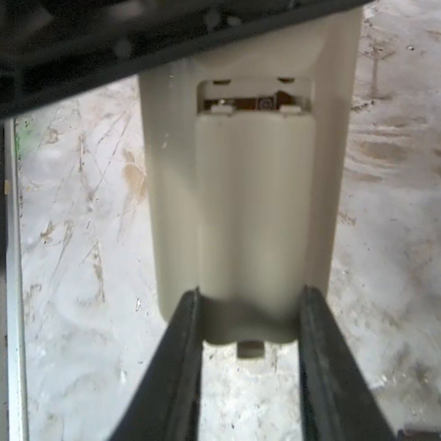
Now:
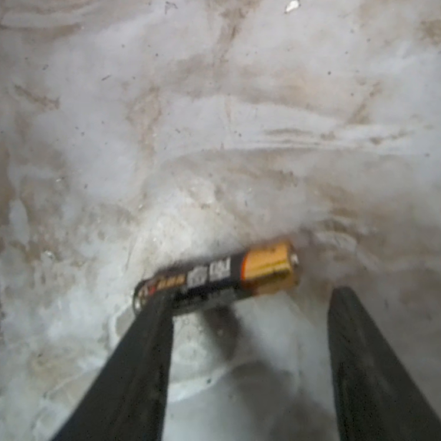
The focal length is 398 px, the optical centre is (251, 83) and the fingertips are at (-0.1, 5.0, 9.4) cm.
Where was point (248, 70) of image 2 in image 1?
out of view
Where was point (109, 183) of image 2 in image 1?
[382, 291]
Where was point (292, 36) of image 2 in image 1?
out of view
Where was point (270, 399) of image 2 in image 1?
out of view
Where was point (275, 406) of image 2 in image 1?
out of view
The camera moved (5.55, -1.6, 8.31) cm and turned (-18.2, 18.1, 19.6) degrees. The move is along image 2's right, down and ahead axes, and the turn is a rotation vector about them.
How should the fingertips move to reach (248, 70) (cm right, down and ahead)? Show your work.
Same point in image 1: out of view, so can't triangulate
Depth ≈ 11.1 cm
Right of the camera = (x - centre x) × depth / focal length = (248 - 251) × 11.1 / 398 = -0.1 cm
Down from the camera = (y - centre y) × depth / focal length = (70 - 83) × 11.1 / 398 = -0.4 cm
From the fingertips = (right, down, depth) - fingertips = (-0.1, -0.4, 11.1) - (-0.1, 5.0, 9.4) = (0.0, -5.4, 1.7) cm
Is that point where the fingertips would close? no
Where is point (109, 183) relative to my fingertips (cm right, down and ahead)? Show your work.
Same point in image 1: (382, 291)
Lens distortion: small
With the camera's turn undone = (382, 291) rotated by (18.2, -18.1, -19.6) degrees = (280, 116)
Parallax in x = 280 - 109 = 171 px
Pixels from centre = 280 - 251 = 29 px
Depth = (focal length × move right - pixels from centre × move ahead) / parallax = (398 × 5.55 - 29 × 8.31) / 171 = (2208.9 - 240.99) / 171 = 1967.91 / 171 = 11.5 cm
Right of the camera ≈ -4.1 cm
Down from the camera ≈ 2.7 cm
From the fingertips = (right, down, depth) - fingertips = (-4.1, 2.7, 11.5) - (-0.1, 5.0, 9.4) = (-4.0, -2.3, 2.1) cm
Is that point where the fingertips would close? no
